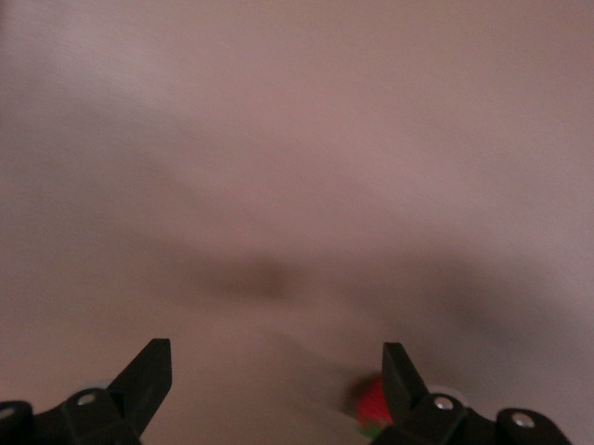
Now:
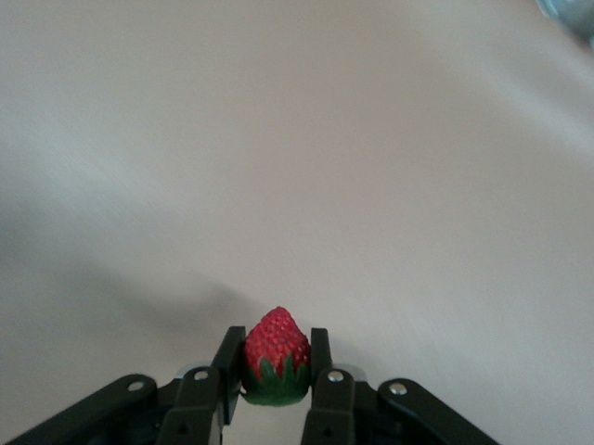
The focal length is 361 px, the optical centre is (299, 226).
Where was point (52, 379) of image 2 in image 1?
[104, 167]
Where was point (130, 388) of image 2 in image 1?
on the gripper
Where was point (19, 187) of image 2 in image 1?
out of view
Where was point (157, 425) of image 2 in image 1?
on the gripper
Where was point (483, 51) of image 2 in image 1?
out of view
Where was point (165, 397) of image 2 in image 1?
on the gripper
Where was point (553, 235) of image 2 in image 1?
out of view
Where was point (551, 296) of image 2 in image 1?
out of view
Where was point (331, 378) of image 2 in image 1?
on the gripper
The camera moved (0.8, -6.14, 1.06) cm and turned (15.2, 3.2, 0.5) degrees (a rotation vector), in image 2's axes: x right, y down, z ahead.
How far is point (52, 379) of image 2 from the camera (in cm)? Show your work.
Same point in image 1: (104, 167)
Lens distortion: small
With the camera's turn undone = (104, 167) rotated by (-15.2, -3.2, -0.5) degrees = (79, 265)
Disparity in y = 265 - 379 = -114 px
Pixels from centre = 265 - 226 = 39 px
Depth = (focal length * move down - pixels from centre * move ahead) / disparity = (361 * (-6.14) - 39 * 1.06) / (-114) = (-2216.54 - 41.34) / (-114) = -2257.88 / (-114) = 19.8 cm
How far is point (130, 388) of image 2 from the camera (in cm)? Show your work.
Same point in image 1: it moves with the camera, so can't triangulate
Depth ~ 10.7 cm
